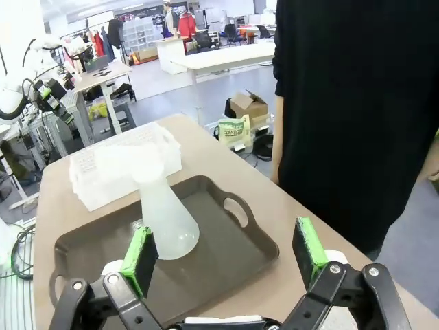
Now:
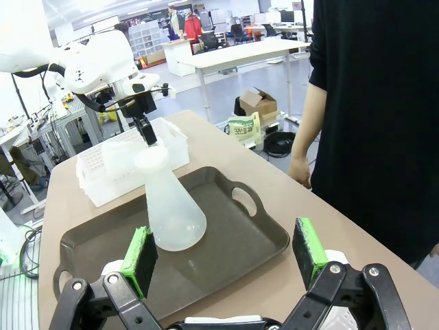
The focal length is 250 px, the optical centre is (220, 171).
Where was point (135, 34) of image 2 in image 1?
[129, 30]
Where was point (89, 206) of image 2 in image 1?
[82, 210]
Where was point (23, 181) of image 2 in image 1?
[12, 175]
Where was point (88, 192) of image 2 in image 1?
[82, 196]
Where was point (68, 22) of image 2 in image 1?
[63, 14]
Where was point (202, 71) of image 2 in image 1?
[194, 72]
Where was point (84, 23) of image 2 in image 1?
[79, 17]
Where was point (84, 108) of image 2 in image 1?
[75, 105]
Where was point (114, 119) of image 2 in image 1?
[104, 115]
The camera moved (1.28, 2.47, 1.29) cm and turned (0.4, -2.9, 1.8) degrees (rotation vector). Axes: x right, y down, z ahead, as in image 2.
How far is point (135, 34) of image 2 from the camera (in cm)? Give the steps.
Match in image 1: (129, 30)
Lens distortion: too large to triangulate
Estimated depth ≈ 558.4 cm
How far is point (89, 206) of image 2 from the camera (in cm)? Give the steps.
Match in image 1: (82, 210)
Lens distortion: too large to triangulate
Estimated depth ≈ 56.7 cm
